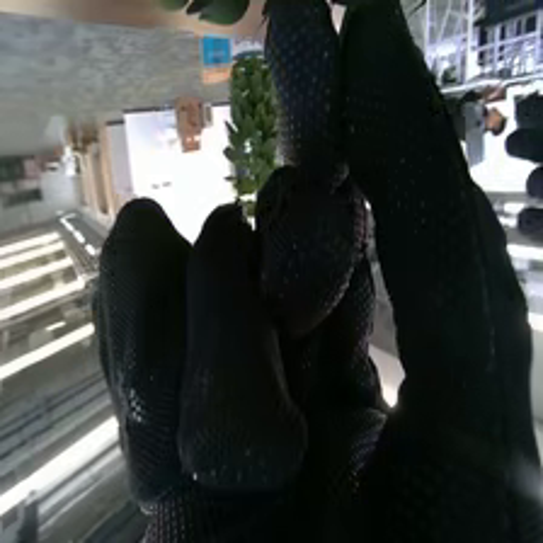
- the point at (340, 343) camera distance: 3.7 inches.
